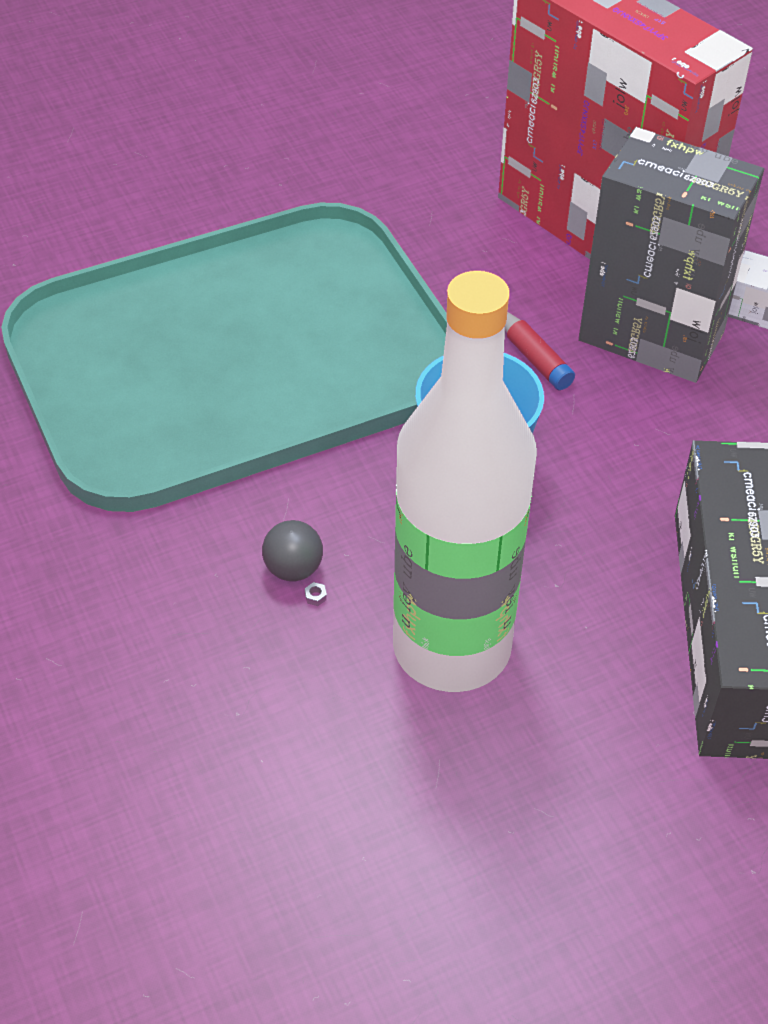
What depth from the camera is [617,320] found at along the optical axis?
113.1cm

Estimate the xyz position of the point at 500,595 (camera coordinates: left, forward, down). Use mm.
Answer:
(-68, 904, 48)

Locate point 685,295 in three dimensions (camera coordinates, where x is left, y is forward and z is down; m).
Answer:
(-0.209, 1.084, -0.150)

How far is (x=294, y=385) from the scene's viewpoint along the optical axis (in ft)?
3.707

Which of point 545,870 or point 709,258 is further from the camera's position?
point 709,258

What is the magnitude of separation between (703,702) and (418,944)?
0.224m

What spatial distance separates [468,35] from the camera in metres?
1.410

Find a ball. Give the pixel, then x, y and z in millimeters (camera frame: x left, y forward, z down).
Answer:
(292,550), at (58, 994, 25)

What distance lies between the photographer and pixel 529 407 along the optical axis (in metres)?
1.044

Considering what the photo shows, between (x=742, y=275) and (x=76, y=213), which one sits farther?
(x=76, y=213)

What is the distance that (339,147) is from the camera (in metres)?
1.308

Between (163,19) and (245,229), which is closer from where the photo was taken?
(245,229)

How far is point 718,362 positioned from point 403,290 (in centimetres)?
24.3

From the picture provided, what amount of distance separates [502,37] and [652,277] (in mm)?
425

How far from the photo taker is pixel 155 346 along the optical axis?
1.154 meters

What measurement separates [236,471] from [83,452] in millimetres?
111

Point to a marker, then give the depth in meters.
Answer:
[539,353], 1.133 meters

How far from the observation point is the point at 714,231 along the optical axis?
103.3cm

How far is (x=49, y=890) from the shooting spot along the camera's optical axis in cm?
88.4
